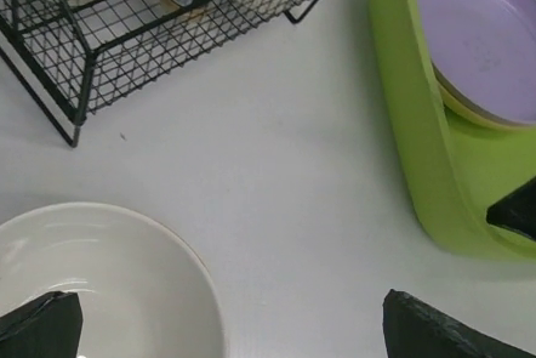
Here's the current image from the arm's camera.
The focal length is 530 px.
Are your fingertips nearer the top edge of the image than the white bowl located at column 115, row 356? yes
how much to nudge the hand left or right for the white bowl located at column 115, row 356 8 centimeters left
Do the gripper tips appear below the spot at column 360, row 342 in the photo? no
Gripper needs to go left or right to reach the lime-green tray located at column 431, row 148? right
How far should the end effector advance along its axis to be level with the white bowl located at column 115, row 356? 8 centimeters
